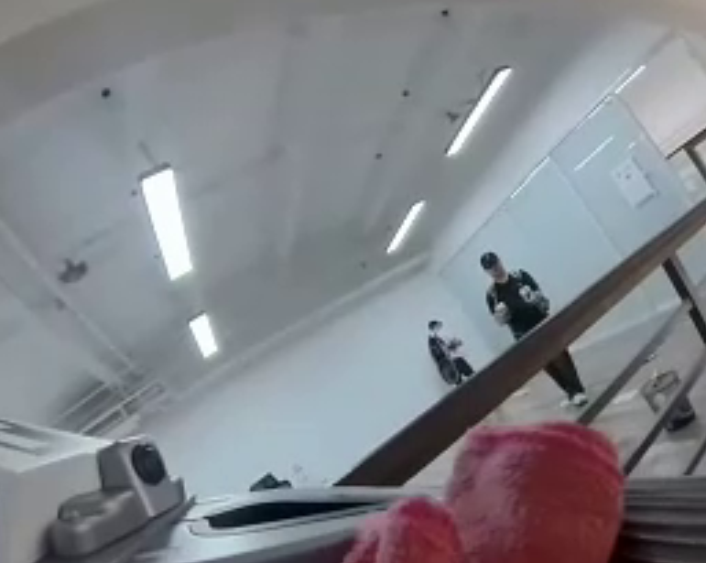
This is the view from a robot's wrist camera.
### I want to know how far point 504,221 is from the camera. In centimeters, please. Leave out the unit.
562.1

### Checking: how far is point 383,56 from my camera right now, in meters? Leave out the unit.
3.947

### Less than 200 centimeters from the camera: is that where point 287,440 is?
No.

